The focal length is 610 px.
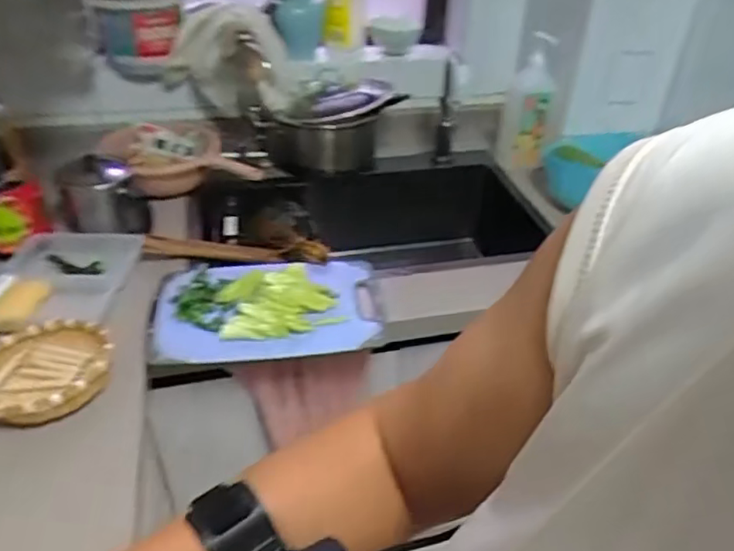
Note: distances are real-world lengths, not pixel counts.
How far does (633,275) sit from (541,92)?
111.7 centimetres

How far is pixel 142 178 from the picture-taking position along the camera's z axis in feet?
3.56

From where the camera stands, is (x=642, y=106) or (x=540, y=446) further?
(x=642, y=106)

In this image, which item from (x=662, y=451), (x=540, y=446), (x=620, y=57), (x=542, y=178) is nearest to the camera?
(x=662, y=451)

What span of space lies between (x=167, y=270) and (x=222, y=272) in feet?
0.32

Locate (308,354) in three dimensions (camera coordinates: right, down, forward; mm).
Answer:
(-81, 110, 857)

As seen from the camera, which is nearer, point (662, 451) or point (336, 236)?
point (662, 451)

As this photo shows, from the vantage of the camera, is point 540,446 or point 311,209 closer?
point 540,446

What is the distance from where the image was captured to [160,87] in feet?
4.16

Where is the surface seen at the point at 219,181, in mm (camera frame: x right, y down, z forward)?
(-275, -176, 1151)

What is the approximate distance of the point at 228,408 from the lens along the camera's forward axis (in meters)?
0.95

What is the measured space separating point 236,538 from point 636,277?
0.24 m

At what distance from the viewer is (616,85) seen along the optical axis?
1.20 m

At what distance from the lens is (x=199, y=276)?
0.97 meters

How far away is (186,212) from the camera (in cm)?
115.5

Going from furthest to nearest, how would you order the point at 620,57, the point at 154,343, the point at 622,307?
the point at 620,57
the point at 154,343
the point at 622,307

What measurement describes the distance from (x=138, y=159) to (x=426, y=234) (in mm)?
637

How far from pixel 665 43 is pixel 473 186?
477 millimetres

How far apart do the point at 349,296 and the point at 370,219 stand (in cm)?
43.9

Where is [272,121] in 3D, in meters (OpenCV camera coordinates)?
(-0.181, -0.297, 1.178)

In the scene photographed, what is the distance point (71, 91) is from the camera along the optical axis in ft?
4.12

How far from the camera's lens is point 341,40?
1.49 m

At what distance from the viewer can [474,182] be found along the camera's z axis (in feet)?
4.48
